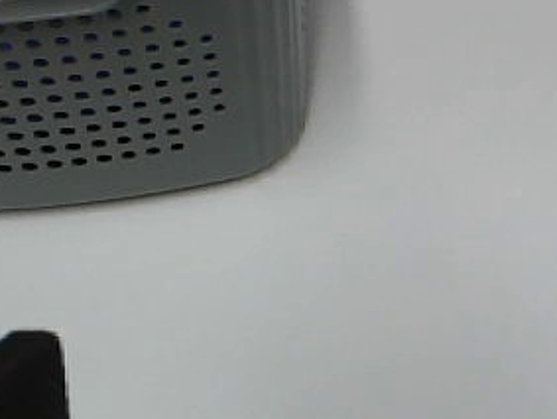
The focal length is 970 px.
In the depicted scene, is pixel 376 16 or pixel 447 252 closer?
pixel 447 252

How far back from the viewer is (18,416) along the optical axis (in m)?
0.107

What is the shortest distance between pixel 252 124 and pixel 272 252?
2.25 inches

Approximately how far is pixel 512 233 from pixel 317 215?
8.8cm

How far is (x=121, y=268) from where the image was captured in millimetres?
433

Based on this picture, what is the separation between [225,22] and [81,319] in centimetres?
14.2

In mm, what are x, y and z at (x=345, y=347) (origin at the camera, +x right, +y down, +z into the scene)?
(28, 56, 401)

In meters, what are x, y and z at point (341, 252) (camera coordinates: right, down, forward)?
(0.028, 0.019, 0.428)

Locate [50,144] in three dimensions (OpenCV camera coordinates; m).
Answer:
(-0.094, -0.027, 0.413)

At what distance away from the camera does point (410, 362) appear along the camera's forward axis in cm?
39.4

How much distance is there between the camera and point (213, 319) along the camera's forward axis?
1.358ft

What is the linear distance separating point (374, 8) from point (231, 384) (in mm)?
226

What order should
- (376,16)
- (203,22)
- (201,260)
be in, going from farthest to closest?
(376,16) > (201,260) > (203,22)

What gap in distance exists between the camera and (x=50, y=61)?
37.1 cm

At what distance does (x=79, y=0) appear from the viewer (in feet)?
1.135

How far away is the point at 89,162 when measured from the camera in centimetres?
42.4

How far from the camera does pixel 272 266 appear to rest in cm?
42.7

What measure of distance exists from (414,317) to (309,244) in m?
0.058

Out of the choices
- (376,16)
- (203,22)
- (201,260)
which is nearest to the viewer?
(203,22)

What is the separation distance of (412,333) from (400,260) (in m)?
0.035

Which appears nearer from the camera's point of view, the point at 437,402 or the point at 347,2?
the point at 437,402

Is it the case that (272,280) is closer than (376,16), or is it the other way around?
(272,280)

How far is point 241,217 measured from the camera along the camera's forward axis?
0.444 meters
